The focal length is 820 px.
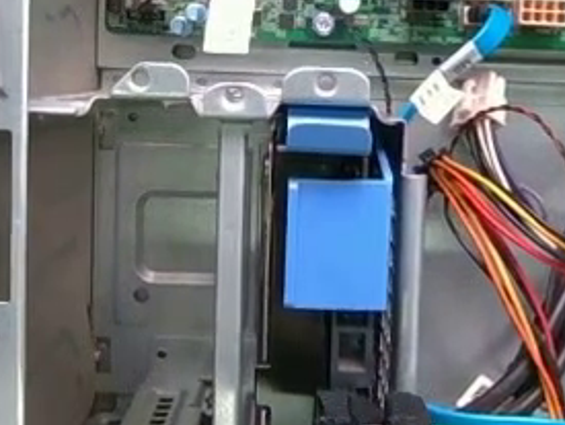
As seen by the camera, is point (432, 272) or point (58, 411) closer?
point (58, 411)

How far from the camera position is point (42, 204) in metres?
0.25

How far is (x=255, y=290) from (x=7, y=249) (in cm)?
5.1

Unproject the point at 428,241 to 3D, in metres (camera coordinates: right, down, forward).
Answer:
(0.057, 0.011, 0.320)

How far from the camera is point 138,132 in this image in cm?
31.5

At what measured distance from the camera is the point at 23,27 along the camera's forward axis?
0.15 metres

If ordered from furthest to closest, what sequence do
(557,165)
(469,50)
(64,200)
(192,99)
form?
(557,165), (64,200), (469,50), (192,99)

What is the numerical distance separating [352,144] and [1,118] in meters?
0.07

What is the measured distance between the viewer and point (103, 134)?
315 mm

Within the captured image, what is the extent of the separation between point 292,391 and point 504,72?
0.18 meters

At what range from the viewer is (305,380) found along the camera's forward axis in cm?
17.3

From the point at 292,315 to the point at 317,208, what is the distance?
0.02 m

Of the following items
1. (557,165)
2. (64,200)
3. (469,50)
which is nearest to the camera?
(469,50)

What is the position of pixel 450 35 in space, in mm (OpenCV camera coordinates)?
(63, -65, 294)

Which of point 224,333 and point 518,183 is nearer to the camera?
point 224,333

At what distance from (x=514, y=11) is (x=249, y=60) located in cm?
9.9

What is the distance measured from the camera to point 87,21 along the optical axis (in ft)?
0.94

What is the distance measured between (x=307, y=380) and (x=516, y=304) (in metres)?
0.10

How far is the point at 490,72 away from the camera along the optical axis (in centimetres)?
29.8

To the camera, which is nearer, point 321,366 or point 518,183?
point 321,366

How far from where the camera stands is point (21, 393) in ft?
0.53

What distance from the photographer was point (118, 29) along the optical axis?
296 millimetres

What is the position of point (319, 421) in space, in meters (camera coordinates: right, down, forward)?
(0.007, 0.040, 0.162)
